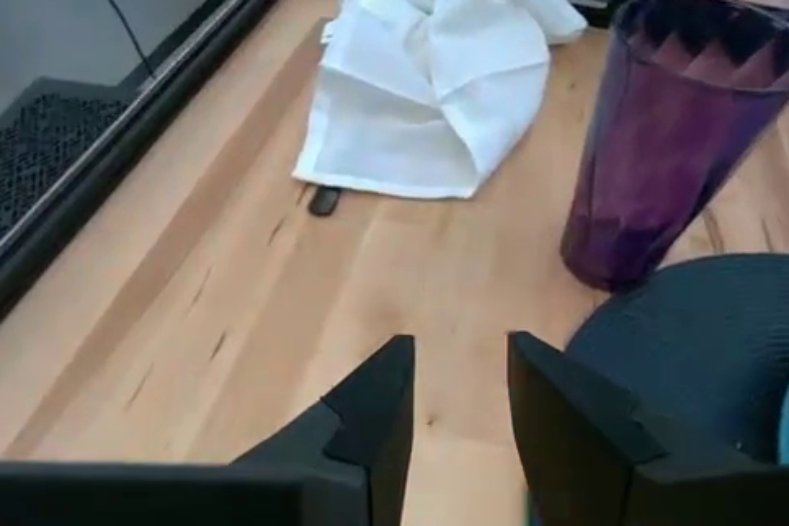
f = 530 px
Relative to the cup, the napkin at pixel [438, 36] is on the left in the image.
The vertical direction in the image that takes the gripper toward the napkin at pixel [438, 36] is up.
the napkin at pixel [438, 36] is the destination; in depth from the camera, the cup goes farther
